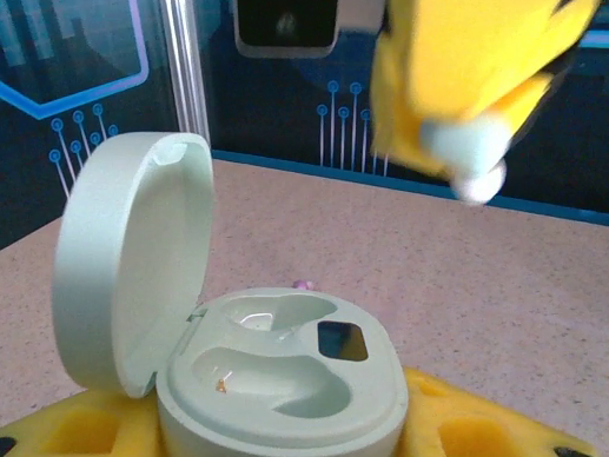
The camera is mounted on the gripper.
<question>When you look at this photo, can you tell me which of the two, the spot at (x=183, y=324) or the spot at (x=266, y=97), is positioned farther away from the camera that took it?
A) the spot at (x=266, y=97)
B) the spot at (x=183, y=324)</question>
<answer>A</answer>
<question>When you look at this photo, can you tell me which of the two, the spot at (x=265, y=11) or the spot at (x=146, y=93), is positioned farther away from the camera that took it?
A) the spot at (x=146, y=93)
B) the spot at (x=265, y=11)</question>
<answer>A</answer>
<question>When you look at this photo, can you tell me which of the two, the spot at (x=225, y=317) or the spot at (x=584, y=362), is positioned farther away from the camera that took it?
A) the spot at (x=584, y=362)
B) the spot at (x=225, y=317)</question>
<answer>A</answer>
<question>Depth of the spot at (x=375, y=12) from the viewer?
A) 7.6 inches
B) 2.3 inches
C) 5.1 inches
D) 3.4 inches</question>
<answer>A</answer>
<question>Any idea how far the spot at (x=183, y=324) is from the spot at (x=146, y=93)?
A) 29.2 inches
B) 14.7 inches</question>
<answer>A</answer>
